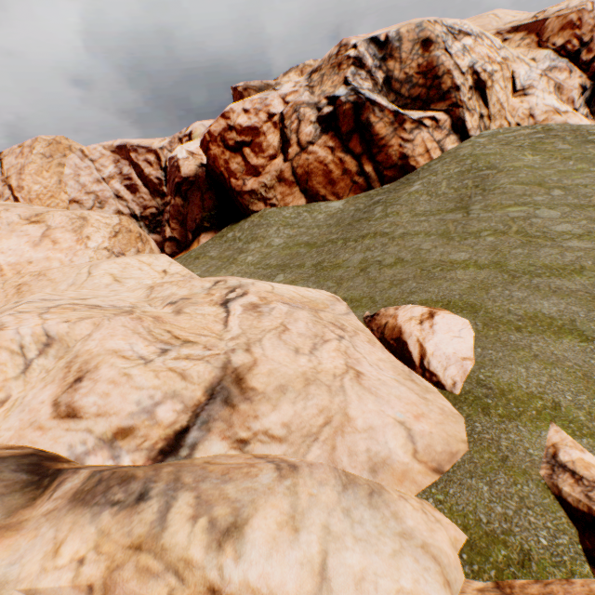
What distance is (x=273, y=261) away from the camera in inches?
829

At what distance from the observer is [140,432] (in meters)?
6.01

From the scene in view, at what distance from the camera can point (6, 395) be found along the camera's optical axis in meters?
6.75

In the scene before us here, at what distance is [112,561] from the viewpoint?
3.46 metres

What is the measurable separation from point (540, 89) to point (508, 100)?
6911 millimetres

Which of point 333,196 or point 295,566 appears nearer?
point 295,566

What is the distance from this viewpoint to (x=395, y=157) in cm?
2712

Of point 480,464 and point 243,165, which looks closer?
point 480,464

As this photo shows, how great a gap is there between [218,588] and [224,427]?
3096 mm

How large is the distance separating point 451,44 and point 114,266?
3365 cm

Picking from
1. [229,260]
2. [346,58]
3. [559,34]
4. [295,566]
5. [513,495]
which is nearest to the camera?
[295,566]

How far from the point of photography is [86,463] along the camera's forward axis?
5.76m

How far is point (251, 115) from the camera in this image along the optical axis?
98.6 feet

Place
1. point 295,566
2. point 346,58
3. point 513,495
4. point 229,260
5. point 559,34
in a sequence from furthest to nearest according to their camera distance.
1. point 559,34
2. point 346,58
3. point 229,260
4. point 513,495
5. point 295,566

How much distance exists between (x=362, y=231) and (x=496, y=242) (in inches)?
317

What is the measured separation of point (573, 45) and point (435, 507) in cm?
5360

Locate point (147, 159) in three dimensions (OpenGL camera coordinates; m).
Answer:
(-24.41, 22.45, -48.38)

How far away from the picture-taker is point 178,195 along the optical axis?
3766 cm

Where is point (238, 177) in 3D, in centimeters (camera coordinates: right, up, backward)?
(-629, 1283, -3170)

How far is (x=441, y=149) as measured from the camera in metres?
27.4

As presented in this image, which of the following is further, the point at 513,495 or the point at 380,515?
the point at 513,495

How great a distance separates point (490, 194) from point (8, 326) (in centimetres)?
2146

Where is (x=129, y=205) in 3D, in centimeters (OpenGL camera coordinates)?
(-2905, 1585, -5150)
